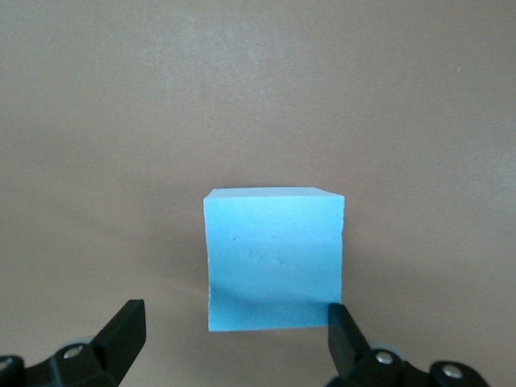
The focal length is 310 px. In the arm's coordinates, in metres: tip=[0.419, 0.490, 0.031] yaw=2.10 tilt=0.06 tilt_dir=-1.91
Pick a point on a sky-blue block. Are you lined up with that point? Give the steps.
Sky-blue block: pixel (275, 238)
Spot straight below the gripper: (239, 308)
Offset right in the picture ≈ 0.018 m
Offset up in the picture ≈ 0.043 m
Picture right, in the arm's axes = (cos(yaw), sin(yaw)) = (cos(2.10), sin(2.10)) = (-0.505, 0.863)
Picture up, in the arm's axes = (-sin(yaw), cos(yaw)) = (-0.863, -0.505)
Move = offset right × picture right + offset up × picture up = 0.018 × (-0.505, 0.863) + 0.043 × (-0.863, -0.505) = (-0.046, -0.006) m
New position = tip + move = (0.419, 0.490) + (-0.046, -0.006) = (0.373, 0.484) m
Length of the move = √((-0.046)² + (-0.006)²) = 0.046 m
Lined up (within 0.02 m)? 0.046 ≥ 0.02, so no
